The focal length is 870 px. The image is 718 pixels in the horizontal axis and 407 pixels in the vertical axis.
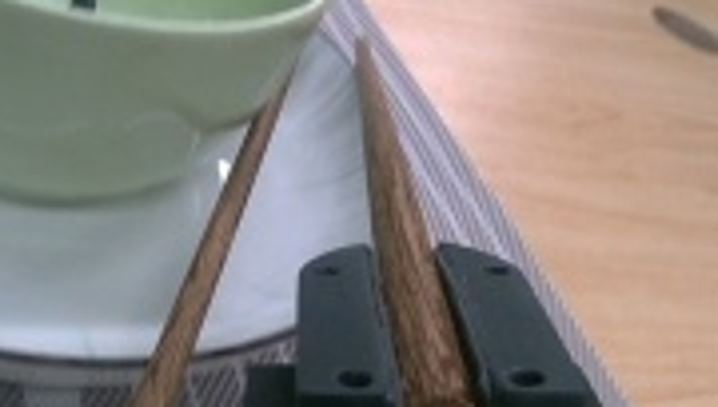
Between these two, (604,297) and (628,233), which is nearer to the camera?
(604,297)

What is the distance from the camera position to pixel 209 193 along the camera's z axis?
0.23 m

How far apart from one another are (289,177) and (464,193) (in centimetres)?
7.5

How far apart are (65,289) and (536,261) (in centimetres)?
15.5

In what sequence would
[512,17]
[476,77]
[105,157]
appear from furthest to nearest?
[512,17]
[476,77]
[105,157]

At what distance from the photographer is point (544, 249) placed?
0.956 feet

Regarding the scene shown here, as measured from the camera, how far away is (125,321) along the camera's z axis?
0.617 feet

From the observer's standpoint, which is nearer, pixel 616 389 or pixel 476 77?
pixel 616 389

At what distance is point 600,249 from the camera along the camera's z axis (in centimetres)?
30.6

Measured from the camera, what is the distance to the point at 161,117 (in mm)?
174

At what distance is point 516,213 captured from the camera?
302 millimetres

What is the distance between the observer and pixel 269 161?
0.825ft

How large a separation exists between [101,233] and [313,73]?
0.292ft

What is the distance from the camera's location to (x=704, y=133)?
422mm

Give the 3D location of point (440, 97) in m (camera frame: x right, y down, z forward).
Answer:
(0.031, -0.041, 0.346)

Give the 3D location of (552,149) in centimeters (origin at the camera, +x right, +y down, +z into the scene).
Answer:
(7.6, -2.1, 35.0)

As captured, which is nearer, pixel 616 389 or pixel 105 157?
pixel 105 157

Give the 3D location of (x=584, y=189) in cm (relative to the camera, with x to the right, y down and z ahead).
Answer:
(8.5, -0.5, 33.4)

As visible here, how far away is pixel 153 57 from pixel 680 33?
43.8 centimetres

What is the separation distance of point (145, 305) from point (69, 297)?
17 mm

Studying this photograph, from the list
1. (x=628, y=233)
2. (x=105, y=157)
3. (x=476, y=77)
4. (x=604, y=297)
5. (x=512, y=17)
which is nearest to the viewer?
(x=105, y=157)

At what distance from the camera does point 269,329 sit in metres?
0.17

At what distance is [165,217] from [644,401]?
0.478 ft
